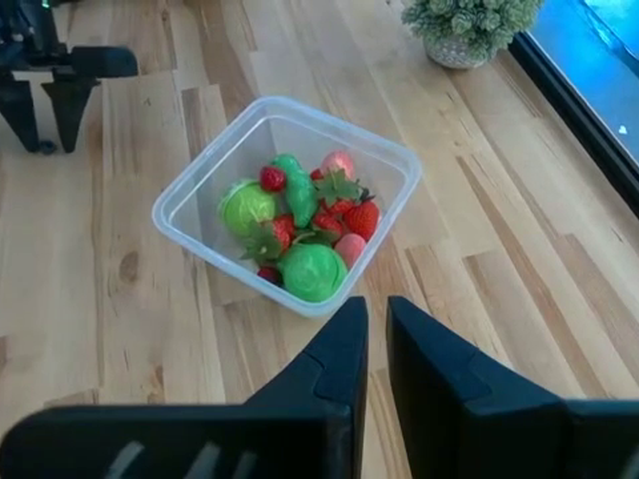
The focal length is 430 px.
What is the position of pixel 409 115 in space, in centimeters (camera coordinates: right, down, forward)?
(10.5, -14.5, 50.2)

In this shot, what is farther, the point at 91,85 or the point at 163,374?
the point at 91,85

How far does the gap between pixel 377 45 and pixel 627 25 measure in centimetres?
217.9

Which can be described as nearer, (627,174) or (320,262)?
(320,262)

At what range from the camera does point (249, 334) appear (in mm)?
361

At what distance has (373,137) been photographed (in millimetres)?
386

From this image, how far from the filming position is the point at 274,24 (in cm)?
59.8

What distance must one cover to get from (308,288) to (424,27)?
1.148ft

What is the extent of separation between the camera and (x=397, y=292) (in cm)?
38.1

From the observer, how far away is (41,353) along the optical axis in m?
0.354

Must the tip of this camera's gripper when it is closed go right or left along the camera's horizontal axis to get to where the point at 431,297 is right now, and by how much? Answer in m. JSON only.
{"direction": "right", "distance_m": 0.085}

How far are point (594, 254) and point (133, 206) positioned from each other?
0.447 m

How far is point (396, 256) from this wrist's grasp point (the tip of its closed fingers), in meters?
0.296

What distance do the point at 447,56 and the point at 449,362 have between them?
1.746 ft

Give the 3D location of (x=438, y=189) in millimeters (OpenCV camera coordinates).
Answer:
(123, -51, 441)

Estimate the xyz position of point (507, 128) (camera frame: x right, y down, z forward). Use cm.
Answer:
(21.7, -12.8, 49.0)

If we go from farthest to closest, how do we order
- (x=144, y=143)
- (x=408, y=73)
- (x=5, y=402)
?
(x=408, y=73)
(x=144, y=143)
(x=5, y=402)

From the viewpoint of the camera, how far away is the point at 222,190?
41.5 cm

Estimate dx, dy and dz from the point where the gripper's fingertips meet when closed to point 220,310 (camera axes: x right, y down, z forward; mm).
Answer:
(-99, 42, 264)

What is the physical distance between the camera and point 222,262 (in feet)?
1.082

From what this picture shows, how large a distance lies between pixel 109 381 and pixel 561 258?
406 millimetres

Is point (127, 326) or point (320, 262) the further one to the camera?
point (127, 326)

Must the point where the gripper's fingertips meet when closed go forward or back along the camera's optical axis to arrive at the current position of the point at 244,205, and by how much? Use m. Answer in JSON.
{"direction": "forward", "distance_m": 0.268}

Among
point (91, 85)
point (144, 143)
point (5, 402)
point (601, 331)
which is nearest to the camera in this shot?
point (5, 402)

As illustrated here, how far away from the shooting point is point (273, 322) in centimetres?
36.6

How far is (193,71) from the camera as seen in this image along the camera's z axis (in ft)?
1.789

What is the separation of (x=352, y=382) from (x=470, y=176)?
42.6 centimetres
